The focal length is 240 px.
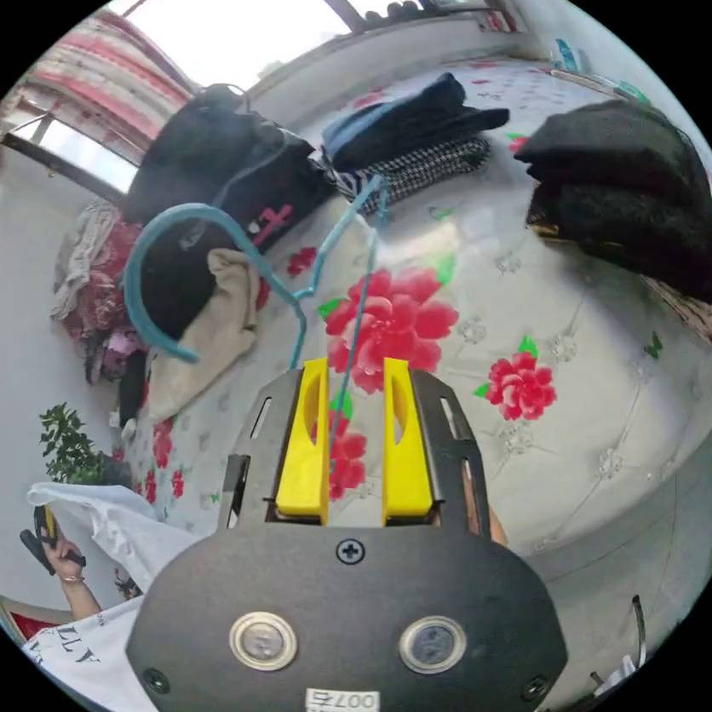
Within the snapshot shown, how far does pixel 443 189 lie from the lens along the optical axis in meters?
0.37

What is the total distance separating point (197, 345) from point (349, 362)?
415 millimetres

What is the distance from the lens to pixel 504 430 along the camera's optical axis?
0.22 meters

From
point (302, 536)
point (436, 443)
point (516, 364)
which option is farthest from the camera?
point (516, 364)

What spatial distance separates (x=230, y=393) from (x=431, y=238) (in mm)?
463

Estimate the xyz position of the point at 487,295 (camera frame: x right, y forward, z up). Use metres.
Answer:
(0.165, 0.272, 0.076)

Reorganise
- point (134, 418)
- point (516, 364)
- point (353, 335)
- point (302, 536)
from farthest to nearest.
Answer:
point (134, 418), point (353, 335), point (516, 364), point (302, 536)

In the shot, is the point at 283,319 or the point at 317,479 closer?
the point at 317,479

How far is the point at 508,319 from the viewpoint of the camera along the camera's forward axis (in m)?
0.25

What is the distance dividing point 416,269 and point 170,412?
2.152 feet

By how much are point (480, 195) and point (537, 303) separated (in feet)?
0.74

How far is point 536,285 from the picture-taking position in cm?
24.6

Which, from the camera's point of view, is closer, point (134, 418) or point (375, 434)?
point (375, 434)

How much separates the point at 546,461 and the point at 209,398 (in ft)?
1.95

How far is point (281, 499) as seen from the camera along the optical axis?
57 mm

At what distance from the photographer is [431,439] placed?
74 millimetres

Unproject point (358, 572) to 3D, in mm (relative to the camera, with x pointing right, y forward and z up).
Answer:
(1, 38, -45)

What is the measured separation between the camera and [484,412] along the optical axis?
0.23m

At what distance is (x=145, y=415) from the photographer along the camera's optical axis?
670mm

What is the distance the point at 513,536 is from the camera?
168mm

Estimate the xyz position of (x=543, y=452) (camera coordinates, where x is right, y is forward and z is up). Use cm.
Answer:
(19.2, 18.8, -9.4)

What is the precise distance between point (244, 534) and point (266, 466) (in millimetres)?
24

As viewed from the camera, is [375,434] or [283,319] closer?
[375,434]
